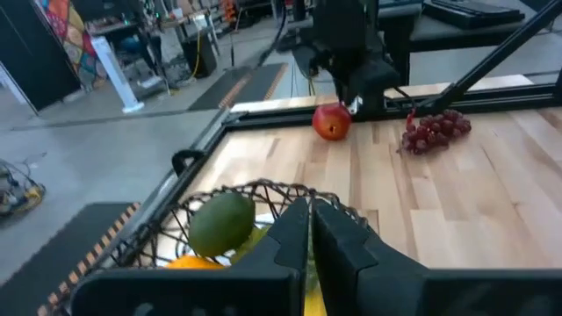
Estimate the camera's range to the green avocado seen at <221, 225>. I'd estimate 30.7 centimetres.
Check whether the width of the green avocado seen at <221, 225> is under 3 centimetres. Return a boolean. False
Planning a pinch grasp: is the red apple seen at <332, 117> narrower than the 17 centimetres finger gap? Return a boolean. True
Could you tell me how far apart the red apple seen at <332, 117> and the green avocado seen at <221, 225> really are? Estimated: 34.4 centimetres.
